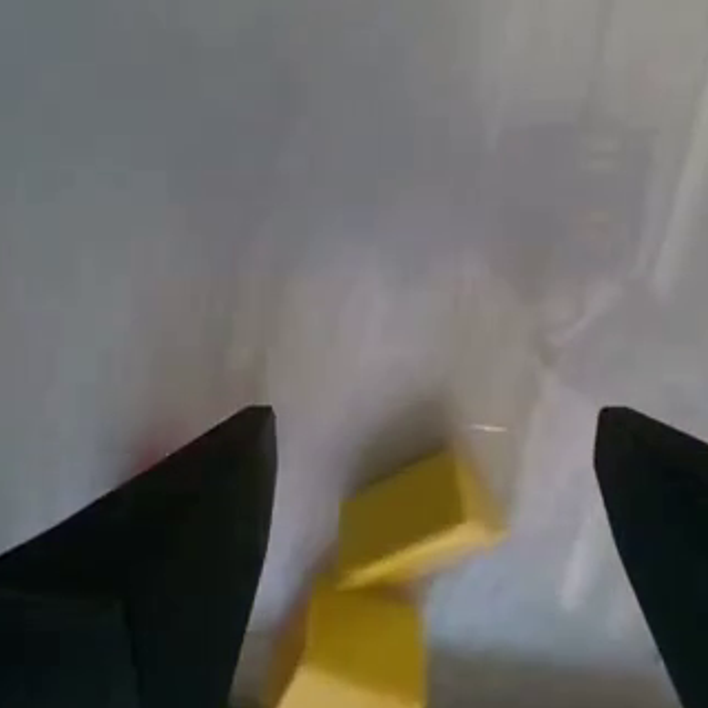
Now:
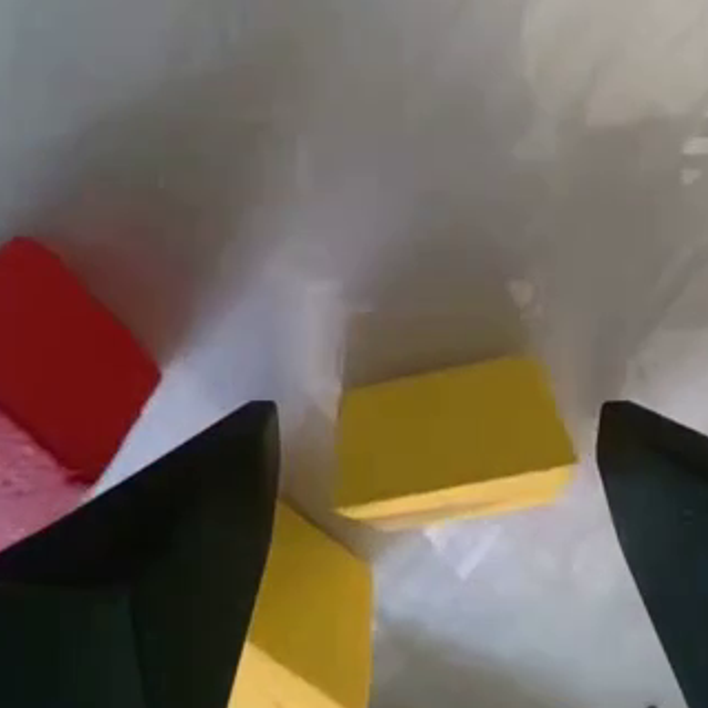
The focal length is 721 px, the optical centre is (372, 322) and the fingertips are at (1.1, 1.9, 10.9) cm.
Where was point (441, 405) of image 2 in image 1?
[407, 499]
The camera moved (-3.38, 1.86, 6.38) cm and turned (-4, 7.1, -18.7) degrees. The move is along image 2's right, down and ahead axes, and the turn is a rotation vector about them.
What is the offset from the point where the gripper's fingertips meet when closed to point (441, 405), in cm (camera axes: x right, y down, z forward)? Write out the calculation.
In image 1: (407, 499)
Lens distortion: small
With the camera's turn undone = (407, 499) rotated by (4, -7.1, 18.7) degrees = (269, 436)
Disparity in x = 269 - 441 = -172 px
Pixels from centre = 269 - 372 = -103 px
Depth = (focal length · move right - pixels from centre · move ahead) / disparity = (721 · (-3.38) - (-103) · 6.38) / (-172) = (-2436.98 - (-657.14)) / (-172) = -1779.84 / (-172) = 10.3 cm
Right of the camera = (x - centre x) · depth / focal length = (441 - 372) · 10.3 / 721 = 1.0 cm
Down from the camera = (y - centre y) · depth / focal length = (405 - 322) · 10.3 / 721 = 1.2 cm
Offset = (right, down, depth) - fingertips = (1.0, 1.2, 10.3) - (1.1, 1.9, 10.9) = (-0.1, -0.7, -0.6) cm
Between the fingers? yes
